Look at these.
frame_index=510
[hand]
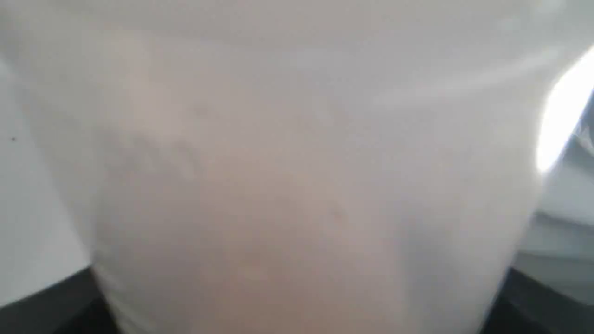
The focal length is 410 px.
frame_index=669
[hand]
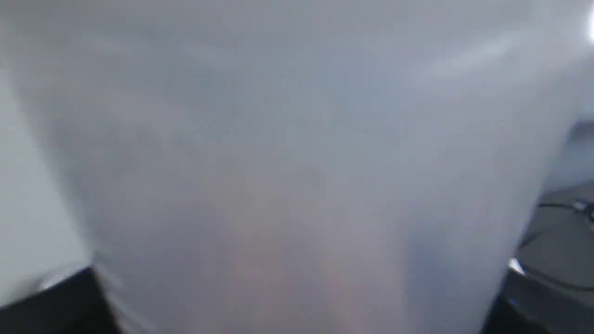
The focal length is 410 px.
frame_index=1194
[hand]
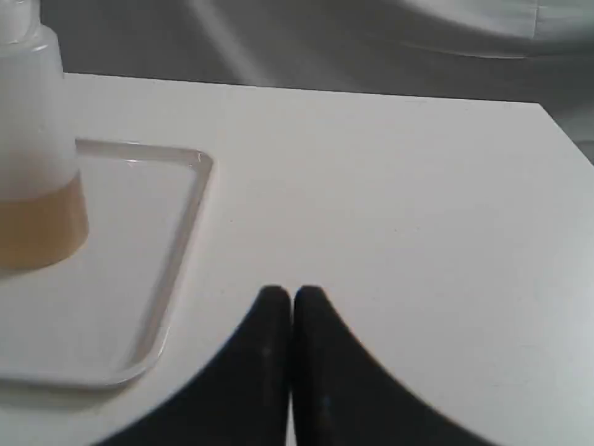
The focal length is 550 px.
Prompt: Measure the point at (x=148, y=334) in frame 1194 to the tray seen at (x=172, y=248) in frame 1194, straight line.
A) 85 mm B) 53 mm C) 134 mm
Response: A)

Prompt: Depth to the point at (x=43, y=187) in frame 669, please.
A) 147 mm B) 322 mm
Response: B)

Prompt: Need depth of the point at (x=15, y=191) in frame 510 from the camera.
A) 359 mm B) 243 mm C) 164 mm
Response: B)

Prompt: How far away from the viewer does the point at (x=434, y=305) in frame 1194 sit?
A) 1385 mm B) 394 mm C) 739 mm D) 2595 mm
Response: B)

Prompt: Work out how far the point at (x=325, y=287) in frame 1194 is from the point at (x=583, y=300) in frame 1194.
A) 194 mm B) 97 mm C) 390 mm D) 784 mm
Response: A)

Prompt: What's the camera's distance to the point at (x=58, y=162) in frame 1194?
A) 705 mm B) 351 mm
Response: B)

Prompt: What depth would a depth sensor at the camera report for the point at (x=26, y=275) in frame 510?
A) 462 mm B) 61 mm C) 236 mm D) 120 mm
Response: C)

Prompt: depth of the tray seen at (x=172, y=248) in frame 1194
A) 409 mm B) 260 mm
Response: A)

